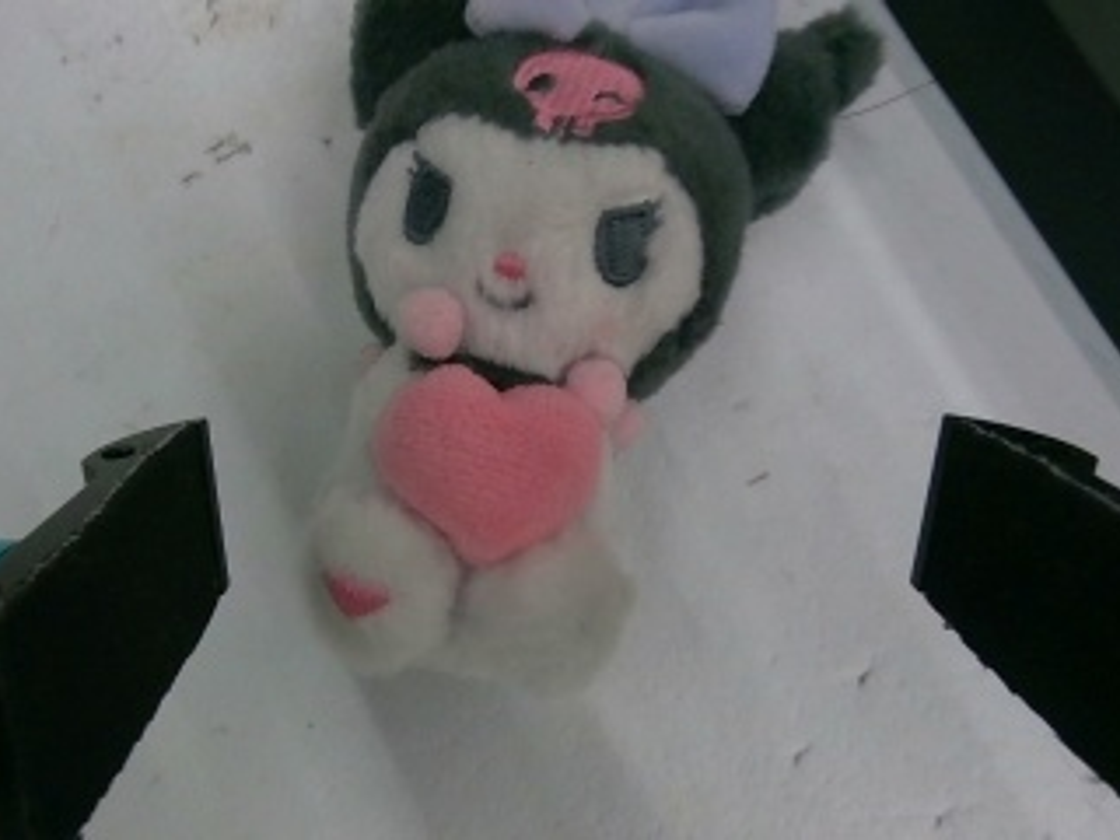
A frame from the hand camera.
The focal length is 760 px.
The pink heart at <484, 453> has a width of three centimetres.
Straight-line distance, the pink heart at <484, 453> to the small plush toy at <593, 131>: five centimetres.
